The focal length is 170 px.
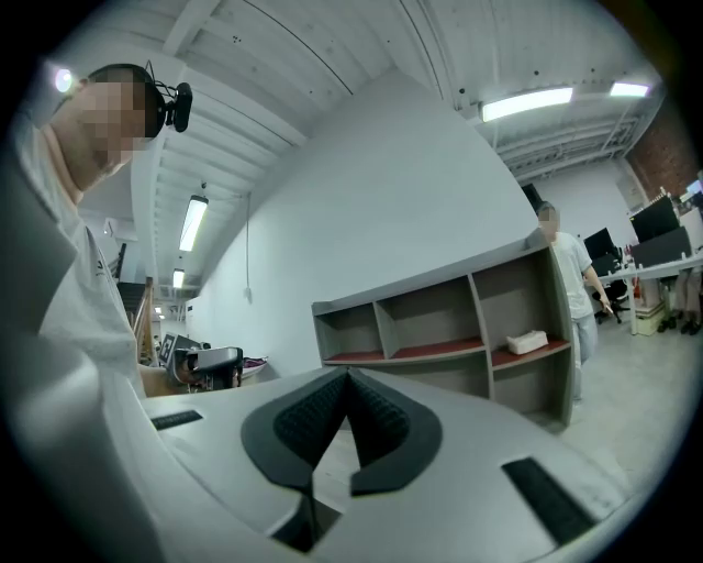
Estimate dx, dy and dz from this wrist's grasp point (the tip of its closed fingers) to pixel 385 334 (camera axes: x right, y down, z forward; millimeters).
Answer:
(120, 134, 437)

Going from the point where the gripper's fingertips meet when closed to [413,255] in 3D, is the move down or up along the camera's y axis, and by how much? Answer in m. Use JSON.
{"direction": "up", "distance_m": 0.150}

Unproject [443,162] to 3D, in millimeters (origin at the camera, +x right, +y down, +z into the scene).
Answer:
(392, -505, 571)

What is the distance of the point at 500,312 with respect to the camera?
43.8cm

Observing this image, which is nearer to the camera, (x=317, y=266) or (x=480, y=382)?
(x=480, y=382)

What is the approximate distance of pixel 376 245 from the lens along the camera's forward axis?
734 millimetres

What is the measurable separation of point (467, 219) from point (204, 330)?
4.247 meters

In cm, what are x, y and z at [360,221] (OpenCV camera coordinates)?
(4.5, -28.7, 79.0)

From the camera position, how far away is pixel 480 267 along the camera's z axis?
385 millimetres

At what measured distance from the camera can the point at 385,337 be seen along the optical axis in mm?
542

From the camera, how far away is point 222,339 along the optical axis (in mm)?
1899

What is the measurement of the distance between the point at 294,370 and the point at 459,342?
96.8 cm

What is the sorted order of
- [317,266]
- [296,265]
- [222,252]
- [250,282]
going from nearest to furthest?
[317,266] < [296,265] < [250,282] < [222,252]

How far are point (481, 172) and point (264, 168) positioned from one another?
1875 mm

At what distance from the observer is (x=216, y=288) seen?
210.2 cm

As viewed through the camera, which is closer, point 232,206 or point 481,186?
point 481,186

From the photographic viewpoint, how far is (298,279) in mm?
1017

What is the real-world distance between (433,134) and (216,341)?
10.920 ft

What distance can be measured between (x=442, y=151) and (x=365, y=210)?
0.453 m

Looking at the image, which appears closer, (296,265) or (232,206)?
(296,265)

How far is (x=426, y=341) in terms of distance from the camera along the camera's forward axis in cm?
56.7

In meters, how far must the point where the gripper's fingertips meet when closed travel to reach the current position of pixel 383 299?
0.511

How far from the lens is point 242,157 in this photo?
1235 millimetres

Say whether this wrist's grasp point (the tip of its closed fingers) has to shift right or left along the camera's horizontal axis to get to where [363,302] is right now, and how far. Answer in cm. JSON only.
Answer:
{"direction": "right", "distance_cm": 4.8}

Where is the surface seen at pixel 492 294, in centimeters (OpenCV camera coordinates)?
(47.1, 4.7, 45.7)

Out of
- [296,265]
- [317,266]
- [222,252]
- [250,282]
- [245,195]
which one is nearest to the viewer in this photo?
[317,266]

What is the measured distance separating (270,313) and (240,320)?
66.6 cm
